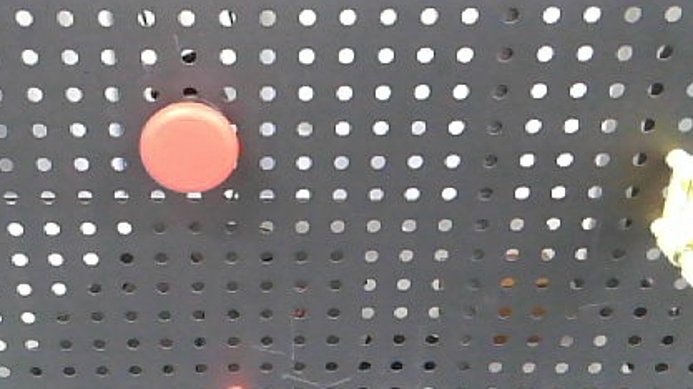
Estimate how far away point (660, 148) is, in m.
0.347
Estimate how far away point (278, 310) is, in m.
0.383
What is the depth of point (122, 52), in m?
0.325
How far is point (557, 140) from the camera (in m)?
0.346
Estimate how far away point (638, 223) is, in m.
0.364
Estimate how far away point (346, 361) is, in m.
0.395
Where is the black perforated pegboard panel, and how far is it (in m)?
(127, 190), 0.353 m
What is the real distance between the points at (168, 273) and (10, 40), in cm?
12.3
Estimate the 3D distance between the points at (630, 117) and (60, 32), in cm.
23.6
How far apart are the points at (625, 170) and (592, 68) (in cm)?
5.2
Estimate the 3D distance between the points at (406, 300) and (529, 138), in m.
0.093
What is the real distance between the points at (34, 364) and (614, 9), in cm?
30.1
